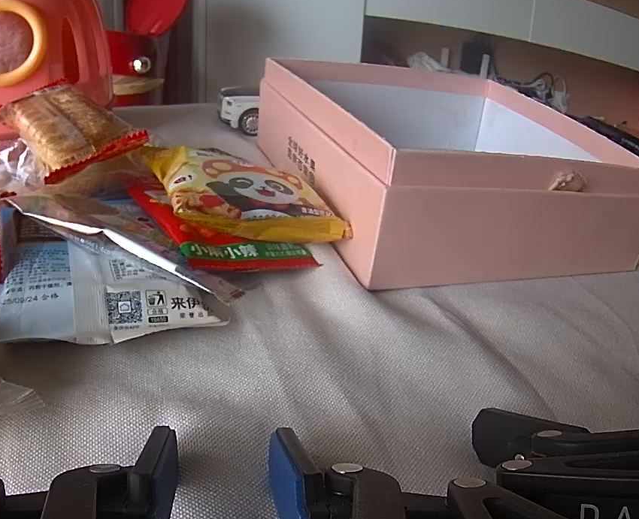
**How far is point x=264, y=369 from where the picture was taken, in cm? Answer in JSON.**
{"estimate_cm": 19.9}

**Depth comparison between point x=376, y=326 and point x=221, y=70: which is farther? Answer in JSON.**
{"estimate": "point x=221, y=70"}

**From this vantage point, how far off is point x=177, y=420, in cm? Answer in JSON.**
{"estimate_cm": 17.1}

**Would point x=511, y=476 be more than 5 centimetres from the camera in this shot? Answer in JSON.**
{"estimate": true}

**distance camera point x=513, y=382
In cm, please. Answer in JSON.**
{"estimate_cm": 21.0}

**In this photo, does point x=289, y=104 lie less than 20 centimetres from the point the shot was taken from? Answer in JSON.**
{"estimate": false}

